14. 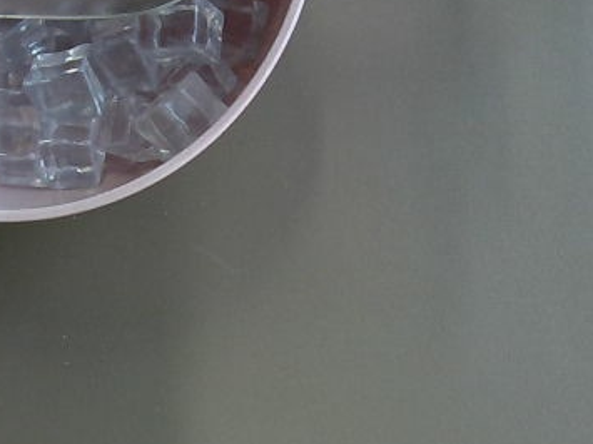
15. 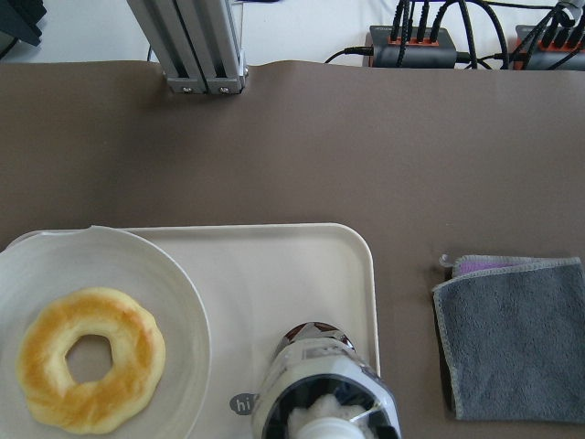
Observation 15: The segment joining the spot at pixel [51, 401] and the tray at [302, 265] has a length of 0.208 metres.
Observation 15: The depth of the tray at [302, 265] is 0.355 metres.
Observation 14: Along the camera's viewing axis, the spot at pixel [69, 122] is 0.287 metres out.
